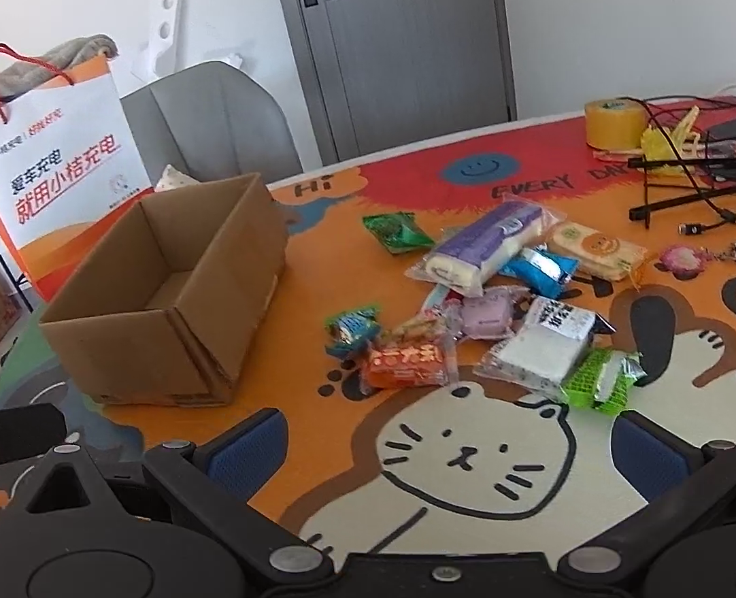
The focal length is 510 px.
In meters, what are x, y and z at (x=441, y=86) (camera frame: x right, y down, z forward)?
(0.285, -0.888, 1.975)

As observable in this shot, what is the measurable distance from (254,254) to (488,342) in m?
0.207

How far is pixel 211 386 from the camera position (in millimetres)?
356

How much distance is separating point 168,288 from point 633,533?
528mm

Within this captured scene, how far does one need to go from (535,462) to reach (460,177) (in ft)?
1.273

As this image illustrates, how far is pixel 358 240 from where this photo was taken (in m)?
0.519

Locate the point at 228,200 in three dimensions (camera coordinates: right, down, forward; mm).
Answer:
(-138, -95, 480)

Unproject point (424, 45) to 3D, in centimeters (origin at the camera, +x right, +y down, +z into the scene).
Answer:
(20.2, -102.3, 186.9)

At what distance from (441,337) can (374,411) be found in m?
0.069

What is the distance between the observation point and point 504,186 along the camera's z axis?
21.17 inches

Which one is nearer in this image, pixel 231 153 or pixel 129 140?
pixel 129 140

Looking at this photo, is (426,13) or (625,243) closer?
(625,243)

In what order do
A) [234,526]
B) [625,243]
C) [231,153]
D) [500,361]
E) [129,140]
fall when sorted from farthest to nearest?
[231,153] > [129,140] > [625,243] > [500,361] > [234,526]

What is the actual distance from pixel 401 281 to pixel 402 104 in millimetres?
1750

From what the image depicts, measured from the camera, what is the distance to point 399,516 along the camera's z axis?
10.63 inches

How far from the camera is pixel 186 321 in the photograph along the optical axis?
32.2cm

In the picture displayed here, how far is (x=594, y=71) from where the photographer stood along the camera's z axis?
49.22 inches

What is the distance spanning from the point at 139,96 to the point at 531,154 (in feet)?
2.872

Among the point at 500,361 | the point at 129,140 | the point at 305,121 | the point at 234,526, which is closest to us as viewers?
the point at 234,526

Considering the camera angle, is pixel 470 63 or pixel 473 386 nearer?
pixel 473 386

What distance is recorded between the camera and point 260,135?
1067mm

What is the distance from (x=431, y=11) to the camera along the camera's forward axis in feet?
5.864

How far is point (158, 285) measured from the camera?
20.59 inches
